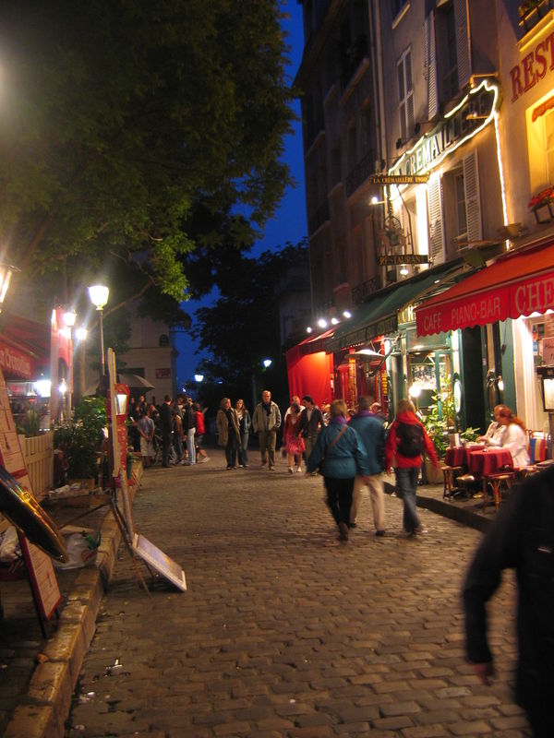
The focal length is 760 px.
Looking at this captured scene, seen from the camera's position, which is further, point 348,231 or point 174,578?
point 348,231

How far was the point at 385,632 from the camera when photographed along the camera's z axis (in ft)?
18.3

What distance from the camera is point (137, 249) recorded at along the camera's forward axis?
21547mm

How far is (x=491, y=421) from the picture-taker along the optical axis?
1414 centimetres

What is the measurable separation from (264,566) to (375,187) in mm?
15521

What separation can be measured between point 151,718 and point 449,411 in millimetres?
11148

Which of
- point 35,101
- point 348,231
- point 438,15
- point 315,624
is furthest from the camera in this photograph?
point 348,231

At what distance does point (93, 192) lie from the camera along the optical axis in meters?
12.9

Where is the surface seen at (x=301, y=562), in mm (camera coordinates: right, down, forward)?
(261, 2065, 8133)

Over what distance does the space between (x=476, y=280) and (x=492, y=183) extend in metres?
3.30

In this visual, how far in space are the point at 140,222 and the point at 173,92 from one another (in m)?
4.58

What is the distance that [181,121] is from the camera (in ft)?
41.7

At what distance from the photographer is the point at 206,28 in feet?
38.8

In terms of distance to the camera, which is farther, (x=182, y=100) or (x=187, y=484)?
(x=187, y=484)

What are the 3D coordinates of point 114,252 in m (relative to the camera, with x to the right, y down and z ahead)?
(-4.63, -3.32, 21.66)

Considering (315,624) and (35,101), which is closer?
(315,624)

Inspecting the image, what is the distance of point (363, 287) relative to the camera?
22719 mm

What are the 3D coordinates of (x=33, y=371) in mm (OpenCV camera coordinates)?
(-4032, 38, 12625)

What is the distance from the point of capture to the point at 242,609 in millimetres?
6418

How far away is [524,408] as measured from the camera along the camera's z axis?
12383 millimetres

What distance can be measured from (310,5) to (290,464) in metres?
20.1

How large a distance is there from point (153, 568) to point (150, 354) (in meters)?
43.2

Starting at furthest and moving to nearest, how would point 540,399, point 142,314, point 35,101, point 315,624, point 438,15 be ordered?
1. point 142,314
2. point 438,15
3. point 540,399
4. point 35,101
5. point 315,624
